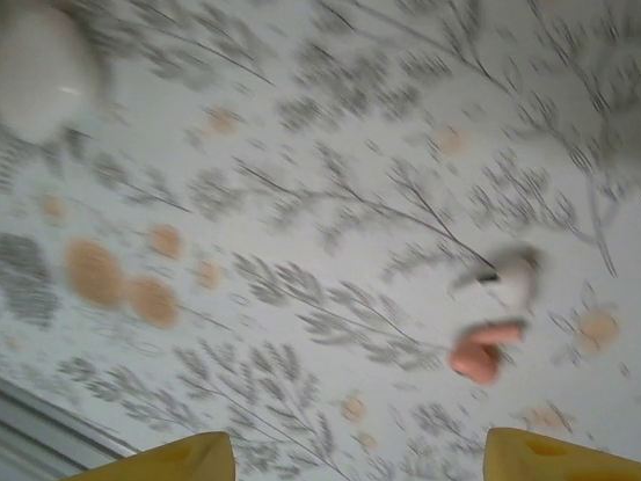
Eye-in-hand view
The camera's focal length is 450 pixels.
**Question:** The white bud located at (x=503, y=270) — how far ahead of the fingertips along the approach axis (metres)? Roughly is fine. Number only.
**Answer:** 0.09

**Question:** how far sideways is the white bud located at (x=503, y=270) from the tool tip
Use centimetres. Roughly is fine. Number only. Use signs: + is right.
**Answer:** 6

